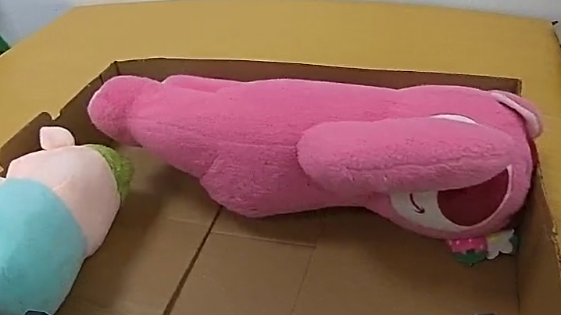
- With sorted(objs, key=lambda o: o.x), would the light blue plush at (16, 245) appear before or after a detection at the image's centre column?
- before
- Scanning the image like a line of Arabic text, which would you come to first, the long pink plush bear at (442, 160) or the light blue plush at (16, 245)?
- the long pink plush bear
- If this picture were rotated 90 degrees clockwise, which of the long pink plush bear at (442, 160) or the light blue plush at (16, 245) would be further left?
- the light blue plush
